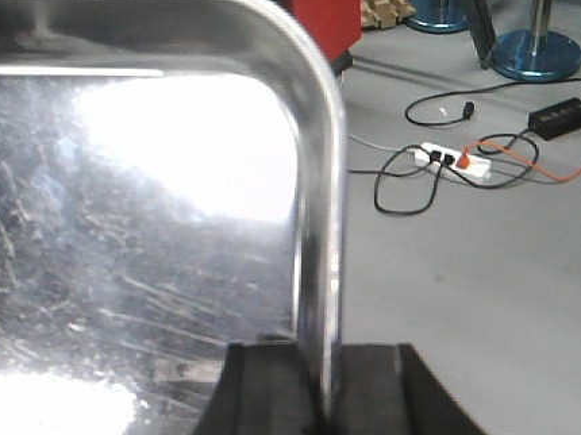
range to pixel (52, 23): 16 cm
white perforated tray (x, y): No white perforated tray in this image
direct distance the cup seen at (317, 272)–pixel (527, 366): Not in this picture
